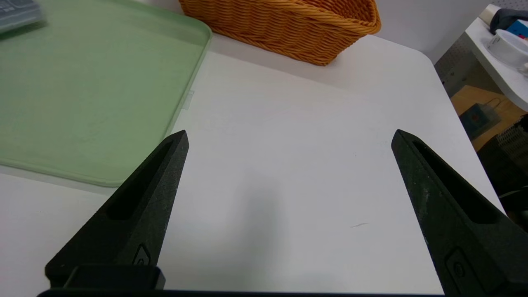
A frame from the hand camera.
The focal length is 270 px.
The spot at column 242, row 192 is 0.0 centimeters above the table.
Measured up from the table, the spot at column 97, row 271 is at 15.4 centimeters.
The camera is 22.0 centimeters above the table.
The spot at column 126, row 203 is 13.9 centimeters above the table.
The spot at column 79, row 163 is 0.0 centimeters above the table.
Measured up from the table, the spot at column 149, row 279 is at 15.6 centimeters.
